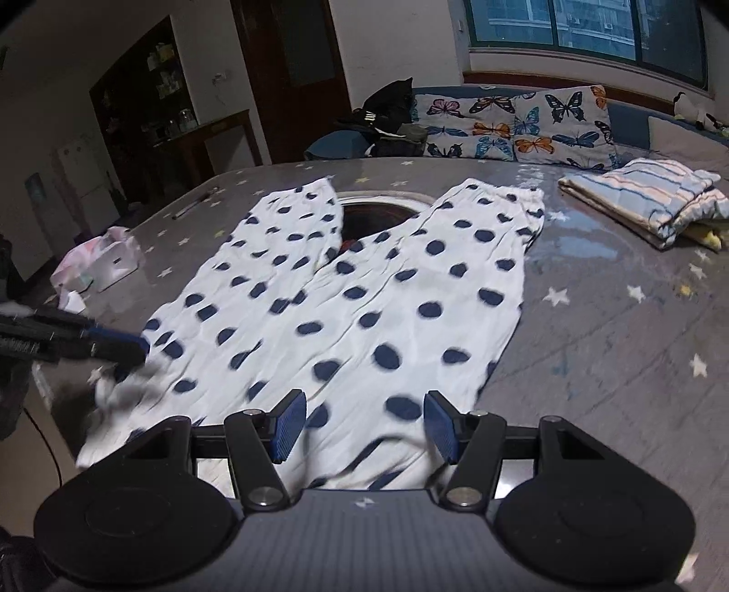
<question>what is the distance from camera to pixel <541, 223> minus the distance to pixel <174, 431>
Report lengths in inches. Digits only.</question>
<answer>10.4</answer>
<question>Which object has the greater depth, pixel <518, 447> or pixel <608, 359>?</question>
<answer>pixel <608, 359></answer>
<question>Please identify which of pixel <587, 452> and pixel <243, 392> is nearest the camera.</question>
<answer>pixel <587, 452></answer>
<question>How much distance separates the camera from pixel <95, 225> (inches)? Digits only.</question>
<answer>129.2</answer>
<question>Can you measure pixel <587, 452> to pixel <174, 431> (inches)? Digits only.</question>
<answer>4.0</answer>
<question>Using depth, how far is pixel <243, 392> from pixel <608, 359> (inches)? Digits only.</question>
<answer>10.3</answer>
